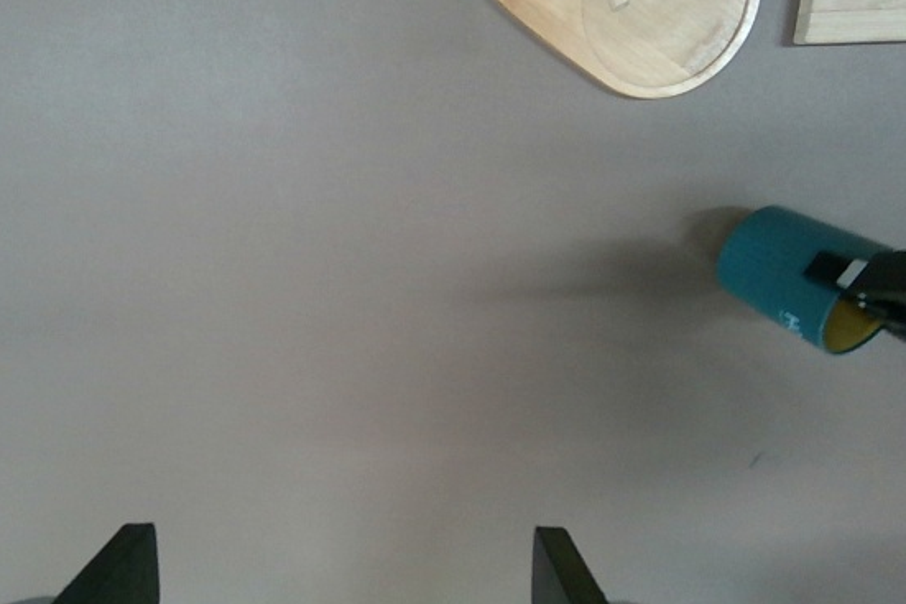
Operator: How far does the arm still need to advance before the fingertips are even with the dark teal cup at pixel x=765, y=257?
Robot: 32.2 cm.
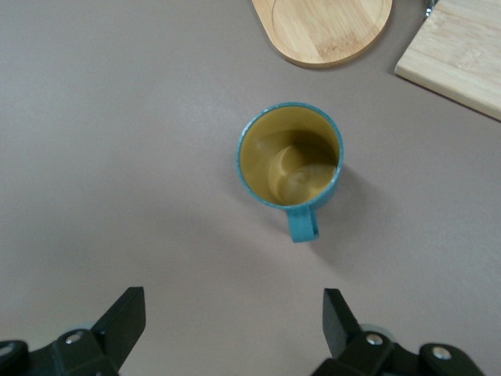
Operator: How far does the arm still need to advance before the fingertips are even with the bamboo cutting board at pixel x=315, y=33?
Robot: 18.9 cm.
